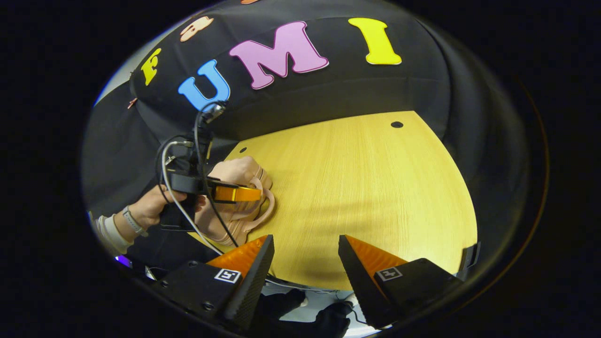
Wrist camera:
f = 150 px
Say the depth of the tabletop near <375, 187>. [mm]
371
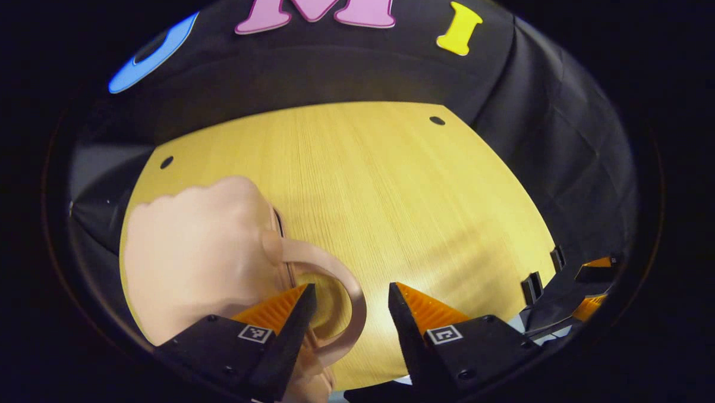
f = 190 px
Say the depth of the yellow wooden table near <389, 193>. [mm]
299
